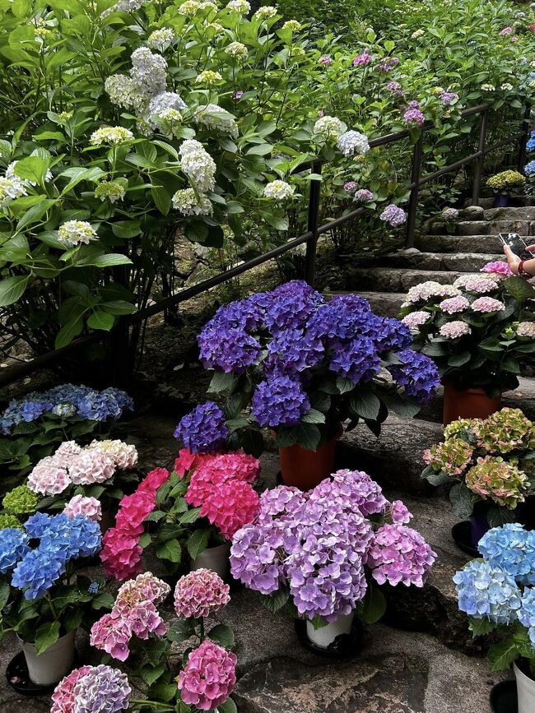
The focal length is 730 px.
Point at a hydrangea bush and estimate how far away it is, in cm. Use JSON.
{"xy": [303, 369], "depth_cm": 201.8}
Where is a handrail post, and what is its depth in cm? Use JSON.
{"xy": [313, 227], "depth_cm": 300.5}
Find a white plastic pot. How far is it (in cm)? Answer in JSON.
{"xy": [50, 660], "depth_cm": 177.9}
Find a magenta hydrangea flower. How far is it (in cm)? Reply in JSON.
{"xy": [400, 556], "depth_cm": 176.1}
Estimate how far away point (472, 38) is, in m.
4.55
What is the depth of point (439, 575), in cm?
192.5
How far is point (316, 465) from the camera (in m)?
2.20
